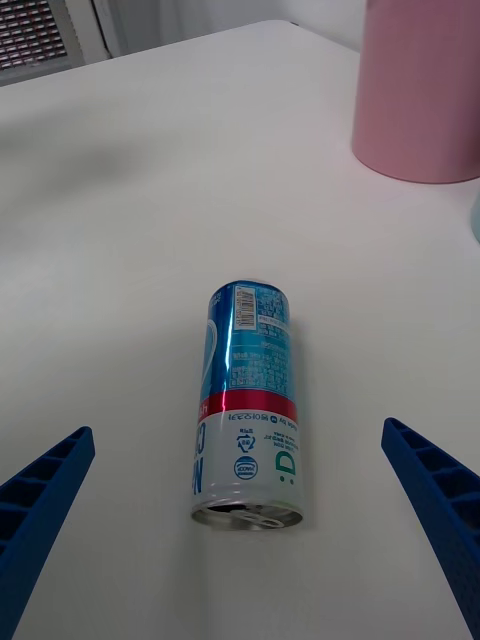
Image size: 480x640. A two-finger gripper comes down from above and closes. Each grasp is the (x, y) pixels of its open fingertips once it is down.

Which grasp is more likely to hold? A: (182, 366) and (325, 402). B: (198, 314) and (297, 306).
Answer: A

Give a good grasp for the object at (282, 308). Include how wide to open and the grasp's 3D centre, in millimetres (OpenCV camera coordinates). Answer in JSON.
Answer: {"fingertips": [[187, 401], [314, 396]], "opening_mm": 72, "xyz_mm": [8, 43, 223]}

